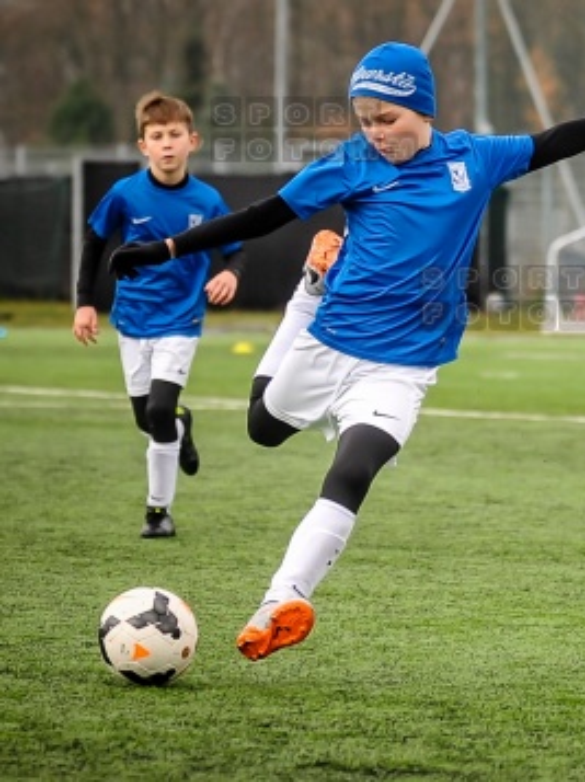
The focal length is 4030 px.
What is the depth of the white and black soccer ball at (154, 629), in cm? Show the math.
Opposite edges: (97, 634), (199, 634)
Actual span ≈ 27.5 cm
Span in the image = 199 − 97 = 102 px
Depth = focal length × actual span / span in the image = 4030 × 27.5 / 102 = 1086.5 cm
